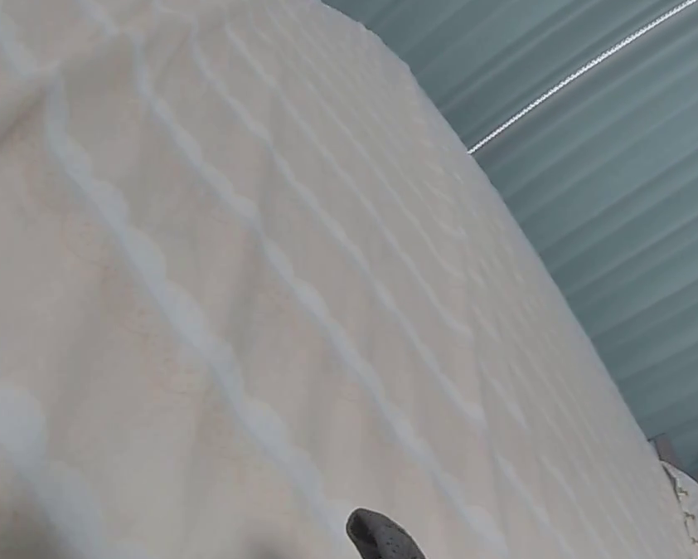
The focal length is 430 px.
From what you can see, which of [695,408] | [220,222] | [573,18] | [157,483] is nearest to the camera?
[157,483]

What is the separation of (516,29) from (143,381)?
143.0cm

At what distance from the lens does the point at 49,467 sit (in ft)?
0.336

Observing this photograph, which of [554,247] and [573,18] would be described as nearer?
[573,18]

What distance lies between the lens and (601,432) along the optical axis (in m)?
0.604

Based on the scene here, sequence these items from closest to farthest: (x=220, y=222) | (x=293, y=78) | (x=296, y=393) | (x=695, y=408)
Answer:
(x=296, y=393) < (x=220, y=222) < (x=293, y=78) < (x=695, y=408)

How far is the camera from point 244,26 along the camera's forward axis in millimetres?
404

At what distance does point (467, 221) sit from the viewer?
0.612 m

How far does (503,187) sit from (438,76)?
41.6 centimetres

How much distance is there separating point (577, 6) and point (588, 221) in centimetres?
67.2

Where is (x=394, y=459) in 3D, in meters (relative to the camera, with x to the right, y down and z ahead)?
(0.023, 0.094, 0.212)

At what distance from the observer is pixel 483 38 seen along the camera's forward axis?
122.8 cm

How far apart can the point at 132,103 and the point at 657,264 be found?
150.0cm

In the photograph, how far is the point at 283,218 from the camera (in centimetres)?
26.3

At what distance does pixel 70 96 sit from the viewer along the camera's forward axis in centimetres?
18.4

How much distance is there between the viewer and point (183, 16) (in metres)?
0.316

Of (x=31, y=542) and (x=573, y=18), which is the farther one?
(x=573, y=18)

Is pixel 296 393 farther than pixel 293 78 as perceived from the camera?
No

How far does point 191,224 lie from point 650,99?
4.625 feet

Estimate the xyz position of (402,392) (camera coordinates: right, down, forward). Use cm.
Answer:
(3.2, 6.8, 25.0)

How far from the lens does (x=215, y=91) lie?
0.952ft

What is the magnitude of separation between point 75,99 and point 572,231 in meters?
1.412

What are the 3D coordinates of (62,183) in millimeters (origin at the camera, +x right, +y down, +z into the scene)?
(-116, -42, 160)
